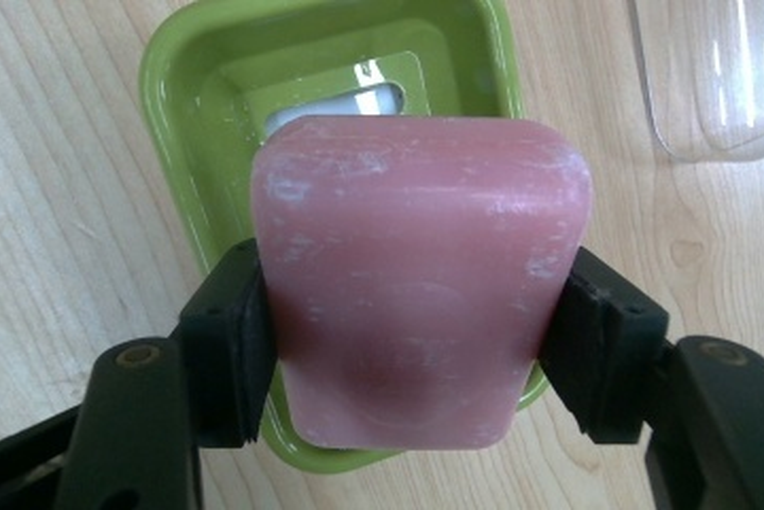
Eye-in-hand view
Question: the soap, width
Answer: About 4.6 centimeters, judging by the image.

Question: Tell me how far into the scene the soap sits, measured from the camera.
Answer: 6.8 centimeters, roughly.

